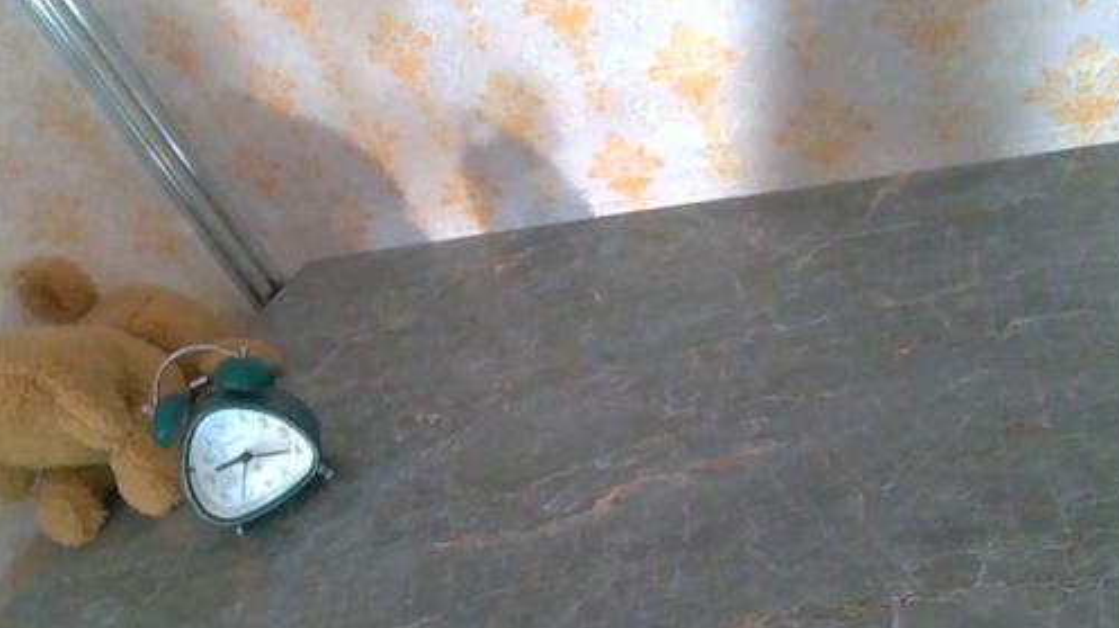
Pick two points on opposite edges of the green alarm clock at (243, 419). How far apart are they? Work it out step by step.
True size: about 7.5 cm
Edges: (181, 458), (288, 392)
Size in pixels = sqrt((288 - 181)^2 + (458 - 392)^2) = 126 px
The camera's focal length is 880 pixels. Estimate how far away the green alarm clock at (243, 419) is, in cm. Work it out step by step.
Depth = focal length * true size / size in pixels = 880 * 7.5 / 126 = 52.4 cm
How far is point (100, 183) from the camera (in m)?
0.76
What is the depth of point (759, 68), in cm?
54.3
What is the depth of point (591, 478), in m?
0.47
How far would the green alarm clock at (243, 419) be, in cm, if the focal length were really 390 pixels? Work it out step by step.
Depth = focal length * true size / size in pixels = 390 * 7.5 / 126 = 23.2 cm
